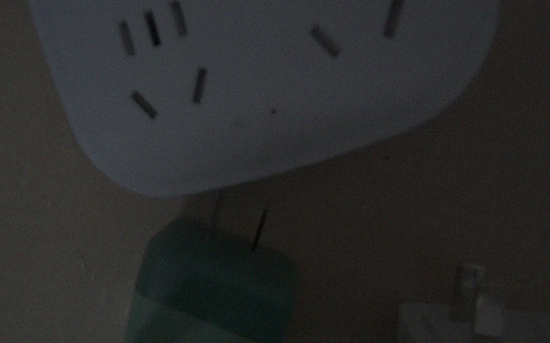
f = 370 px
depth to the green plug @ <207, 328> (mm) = 92
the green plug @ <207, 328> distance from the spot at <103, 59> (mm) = 65
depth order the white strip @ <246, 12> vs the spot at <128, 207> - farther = spot at <128, 207>
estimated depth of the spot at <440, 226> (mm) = 112
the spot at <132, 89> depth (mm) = 83
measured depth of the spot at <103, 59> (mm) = 83
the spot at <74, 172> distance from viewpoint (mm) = 118
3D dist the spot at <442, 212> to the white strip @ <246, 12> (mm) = 75
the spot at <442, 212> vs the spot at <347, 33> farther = spot at <442, 212>
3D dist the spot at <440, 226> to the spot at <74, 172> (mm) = 115
